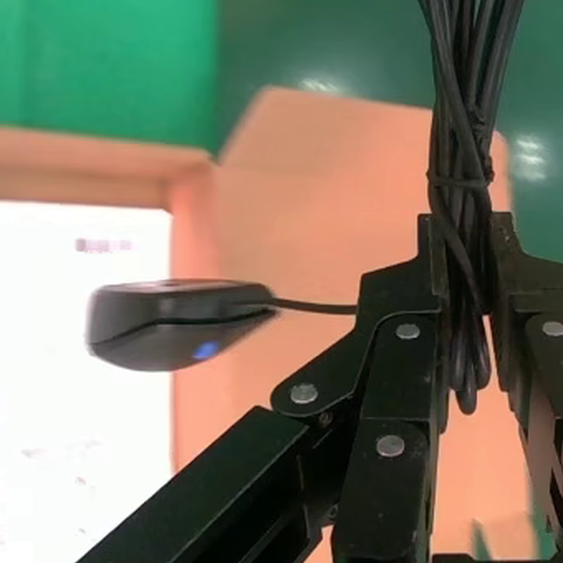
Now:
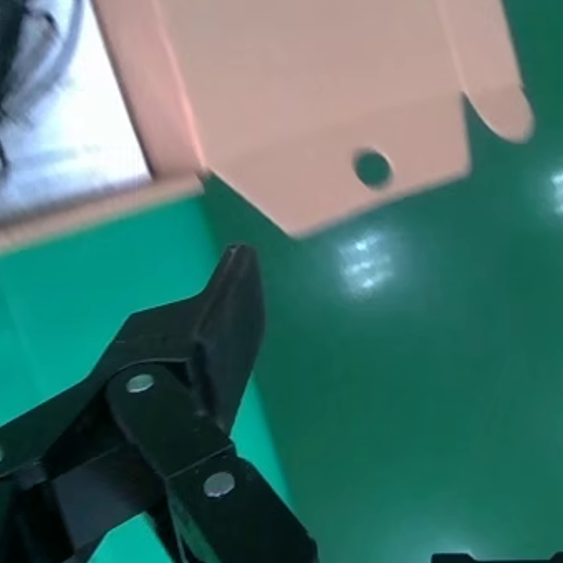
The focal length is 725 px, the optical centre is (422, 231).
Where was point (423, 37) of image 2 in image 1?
[449, 453]
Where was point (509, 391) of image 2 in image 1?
out of view
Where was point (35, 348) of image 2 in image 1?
out of view
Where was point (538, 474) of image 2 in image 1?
out of view
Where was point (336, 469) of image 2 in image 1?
out of view
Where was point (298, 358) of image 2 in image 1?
out of view
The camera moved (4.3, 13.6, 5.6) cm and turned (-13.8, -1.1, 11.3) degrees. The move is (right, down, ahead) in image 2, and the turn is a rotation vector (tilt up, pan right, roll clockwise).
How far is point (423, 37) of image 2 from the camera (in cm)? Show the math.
In image 1: (449, 453)
Lens distortion: small
With the camera's turn undone = (449, 453) rotated by (13.8, 1.1, -11.3) degrees = (486, 263)
Shift in y = 263 - 37 = 226 px
Pixels from centre = 263 - 231 = 32 px
Depth = (focal length × move down - pixels from centre × move ahead) / shift = (725 × 13.6 - 32 × 5.6) / 226 = (9860 - 179.2) / 226 = 9680.8 / 226 = 42.8 cm
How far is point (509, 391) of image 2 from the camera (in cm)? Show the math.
In image 1: out of view, so can't triangulate
Depth ≈ 56.2 cm
